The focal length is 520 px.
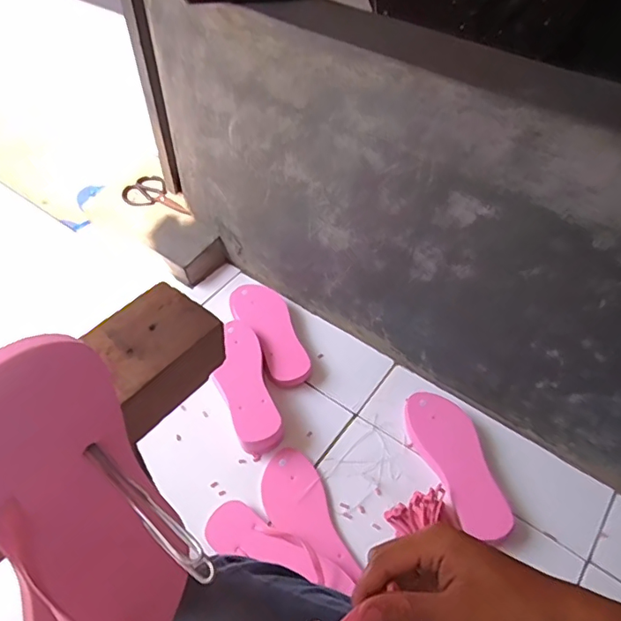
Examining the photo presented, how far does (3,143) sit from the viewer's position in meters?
1.560

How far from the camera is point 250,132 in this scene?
0.844 m

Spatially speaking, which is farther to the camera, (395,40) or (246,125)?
(246,125)

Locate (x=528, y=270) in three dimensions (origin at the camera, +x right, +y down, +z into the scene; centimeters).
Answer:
(28.2, -5.2, 66.7)

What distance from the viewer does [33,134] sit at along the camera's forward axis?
1.558 m

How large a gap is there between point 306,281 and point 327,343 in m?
0.126

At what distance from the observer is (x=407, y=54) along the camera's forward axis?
69.6 centimetres

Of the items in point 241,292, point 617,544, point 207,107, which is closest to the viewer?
point 617,544

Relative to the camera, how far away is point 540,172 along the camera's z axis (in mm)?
577

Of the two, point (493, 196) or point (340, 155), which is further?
point (340, 155)

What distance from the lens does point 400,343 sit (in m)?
0.929

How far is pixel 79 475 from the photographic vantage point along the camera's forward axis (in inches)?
9.63

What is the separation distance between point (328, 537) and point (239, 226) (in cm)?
59.5

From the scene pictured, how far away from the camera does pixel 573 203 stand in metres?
0.574

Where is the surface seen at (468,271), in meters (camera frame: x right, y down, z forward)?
(0.222, -0.055, 0.726)

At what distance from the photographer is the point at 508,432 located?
849 mm

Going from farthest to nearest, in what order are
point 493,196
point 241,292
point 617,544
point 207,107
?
point 241,292, point 207,107, point 617,544, point 493,196

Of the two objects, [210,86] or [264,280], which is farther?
[264,280]

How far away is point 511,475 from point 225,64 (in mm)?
770

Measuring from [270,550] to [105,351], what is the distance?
54.1 cm

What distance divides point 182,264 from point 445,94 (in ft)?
2.126

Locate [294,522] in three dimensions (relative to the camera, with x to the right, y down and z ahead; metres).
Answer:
(-0.024, 0.315, 0.768)

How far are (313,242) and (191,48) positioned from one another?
0.362 meters
